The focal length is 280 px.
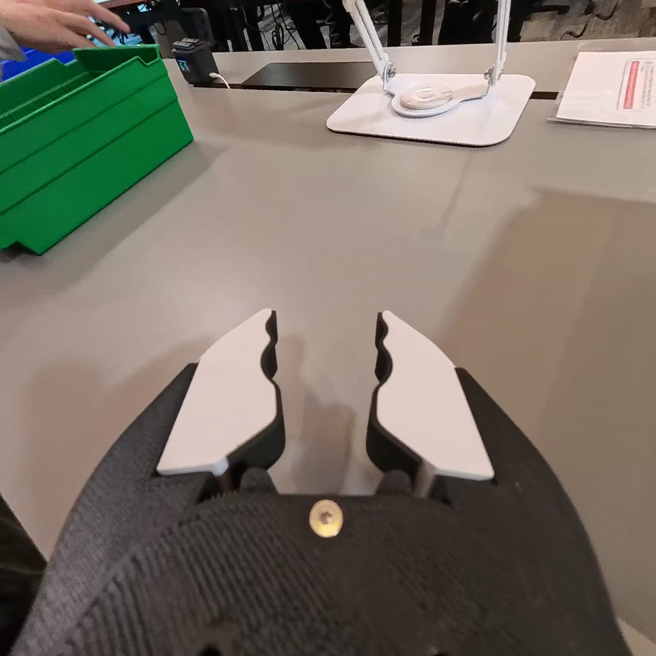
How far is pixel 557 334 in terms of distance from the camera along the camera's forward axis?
177mm

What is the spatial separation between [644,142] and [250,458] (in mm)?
418

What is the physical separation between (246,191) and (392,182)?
0.168 m

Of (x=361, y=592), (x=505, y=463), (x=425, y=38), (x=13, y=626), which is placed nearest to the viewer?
(x=361, y=592)

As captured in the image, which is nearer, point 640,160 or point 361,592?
point 361,592

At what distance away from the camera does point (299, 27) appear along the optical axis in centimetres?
176.9

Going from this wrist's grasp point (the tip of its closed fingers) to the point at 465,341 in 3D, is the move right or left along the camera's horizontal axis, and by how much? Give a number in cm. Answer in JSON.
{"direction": "right", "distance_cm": 9.3}

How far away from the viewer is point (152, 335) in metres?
0.233

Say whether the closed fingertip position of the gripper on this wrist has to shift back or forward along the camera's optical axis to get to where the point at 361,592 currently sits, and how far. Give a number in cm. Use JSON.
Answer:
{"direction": "back", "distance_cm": 10.4}

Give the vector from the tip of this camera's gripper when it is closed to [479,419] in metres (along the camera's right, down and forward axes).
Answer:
(0.042, 0.032, -0.071)

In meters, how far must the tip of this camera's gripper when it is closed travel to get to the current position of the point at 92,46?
0.579

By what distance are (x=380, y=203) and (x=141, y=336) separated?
25.2 cm

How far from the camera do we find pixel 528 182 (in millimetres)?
254

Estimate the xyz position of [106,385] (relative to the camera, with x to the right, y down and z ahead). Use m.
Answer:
(-0.173, 0.045, 0.214)

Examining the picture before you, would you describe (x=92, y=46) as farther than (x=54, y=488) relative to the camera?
Yes

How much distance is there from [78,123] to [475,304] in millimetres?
438

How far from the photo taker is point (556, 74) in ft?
1.137

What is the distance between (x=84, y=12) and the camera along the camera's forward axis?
42.2cm

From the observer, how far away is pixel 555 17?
2199 millimetres

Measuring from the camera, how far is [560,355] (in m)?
0.170

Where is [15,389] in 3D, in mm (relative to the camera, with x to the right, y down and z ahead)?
(-258, 50, 227)

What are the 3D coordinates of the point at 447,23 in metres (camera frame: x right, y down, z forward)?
(0.712, -1.808, 1.635)

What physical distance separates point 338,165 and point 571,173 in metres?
0.227

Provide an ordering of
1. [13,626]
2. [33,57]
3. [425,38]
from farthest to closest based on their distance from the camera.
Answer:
[425,38], [33,57], [13,626]

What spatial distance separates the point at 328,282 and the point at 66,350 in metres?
0.236

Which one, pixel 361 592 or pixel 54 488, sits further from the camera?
pixel 54 488

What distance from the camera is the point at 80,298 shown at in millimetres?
273
